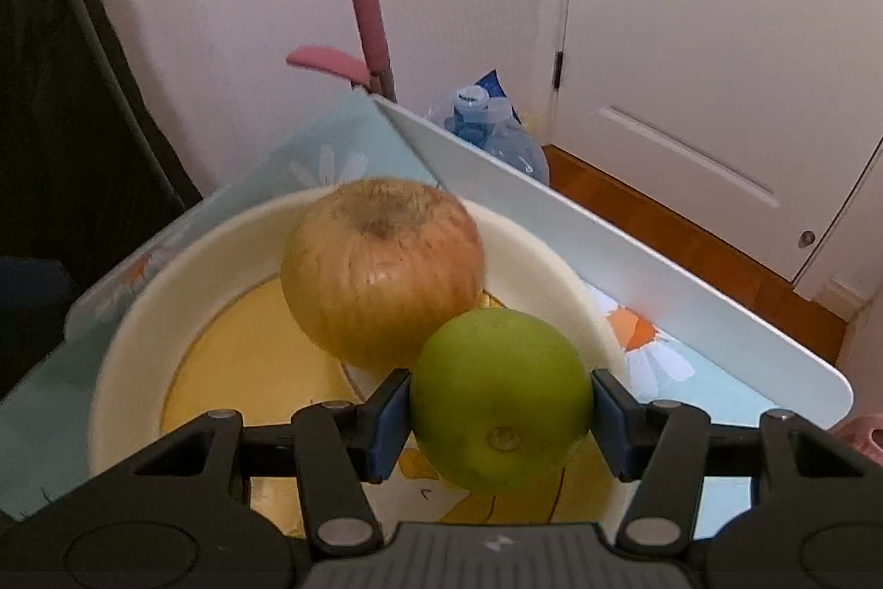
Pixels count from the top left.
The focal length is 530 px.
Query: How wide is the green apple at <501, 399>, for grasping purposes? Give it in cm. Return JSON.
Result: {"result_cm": 4.5}
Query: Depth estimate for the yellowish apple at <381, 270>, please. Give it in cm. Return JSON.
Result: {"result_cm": 15.9}
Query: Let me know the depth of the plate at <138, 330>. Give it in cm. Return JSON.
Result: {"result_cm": 17.8}
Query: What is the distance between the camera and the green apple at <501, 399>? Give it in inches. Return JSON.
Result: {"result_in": 4.5}
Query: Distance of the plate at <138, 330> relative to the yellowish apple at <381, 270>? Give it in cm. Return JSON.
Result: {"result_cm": 11.6}
